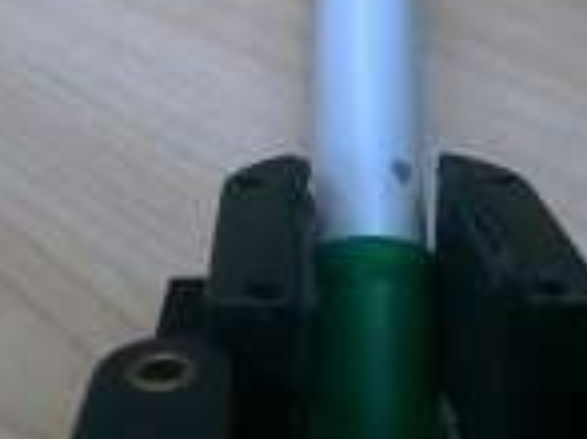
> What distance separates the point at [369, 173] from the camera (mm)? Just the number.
97
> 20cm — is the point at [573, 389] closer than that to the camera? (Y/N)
Y
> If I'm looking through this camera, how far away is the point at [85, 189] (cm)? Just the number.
13.0
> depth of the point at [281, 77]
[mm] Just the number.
138
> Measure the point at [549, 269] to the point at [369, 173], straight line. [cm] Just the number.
2.8
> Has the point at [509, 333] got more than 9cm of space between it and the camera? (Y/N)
N
